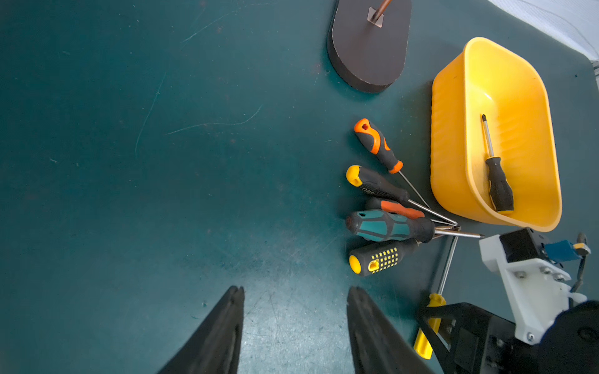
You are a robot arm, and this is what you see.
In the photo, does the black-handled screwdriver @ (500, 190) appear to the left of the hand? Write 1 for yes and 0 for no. 0
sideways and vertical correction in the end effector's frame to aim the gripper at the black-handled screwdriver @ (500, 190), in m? 0.30 meters to the right, then 0.06 meters down
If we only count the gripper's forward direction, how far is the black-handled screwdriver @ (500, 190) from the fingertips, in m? 0.21 meters
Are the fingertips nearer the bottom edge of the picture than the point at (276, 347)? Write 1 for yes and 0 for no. 0
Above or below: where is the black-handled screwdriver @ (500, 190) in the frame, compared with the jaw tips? above
